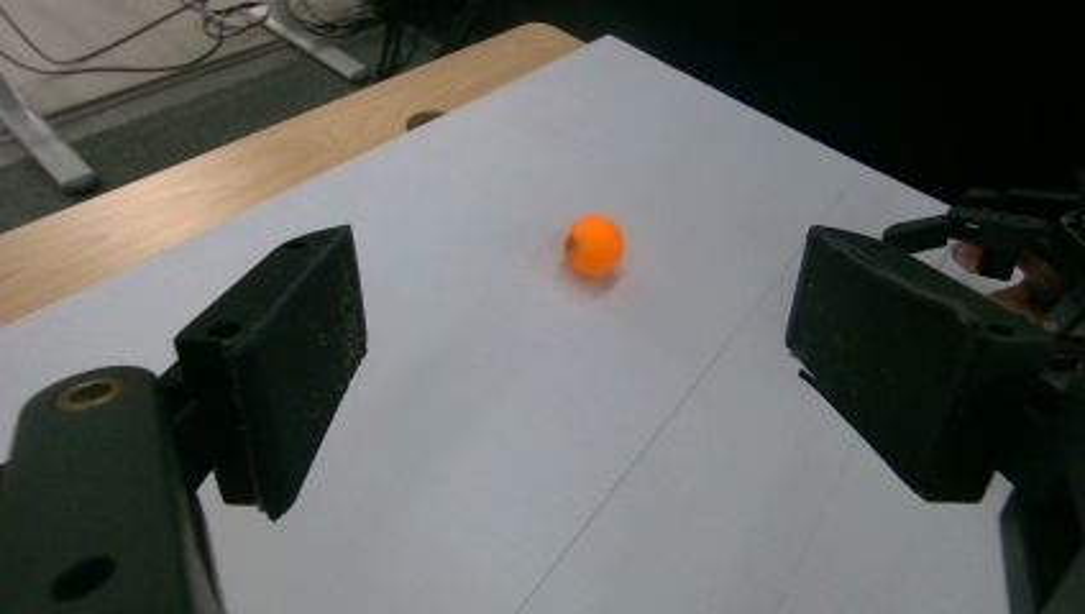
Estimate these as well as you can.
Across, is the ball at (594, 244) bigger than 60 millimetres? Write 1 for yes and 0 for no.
0
